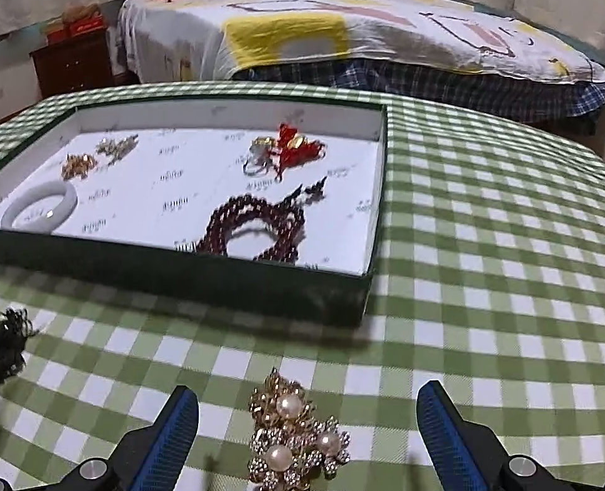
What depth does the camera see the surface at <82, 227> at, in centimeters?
23.5 cm

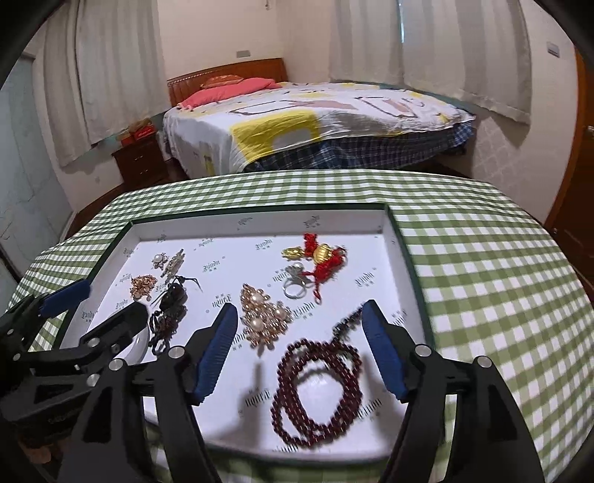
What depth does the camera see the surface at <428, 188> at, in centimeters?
33.2 cm

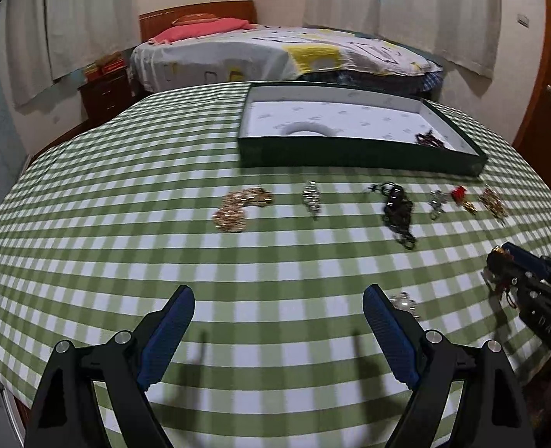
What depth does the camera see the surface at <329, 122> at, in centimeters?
31.4 cm

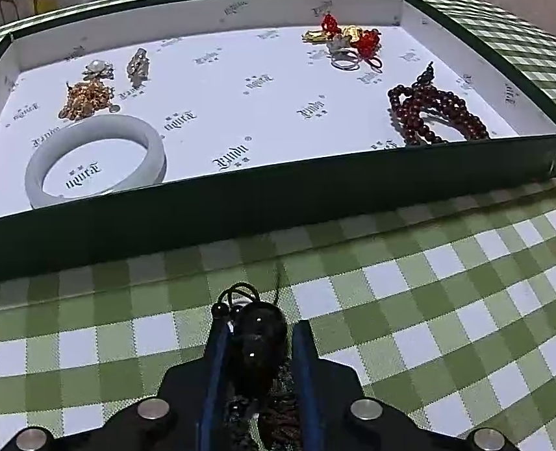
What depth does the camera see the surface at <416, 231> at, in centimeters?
16.3 cm

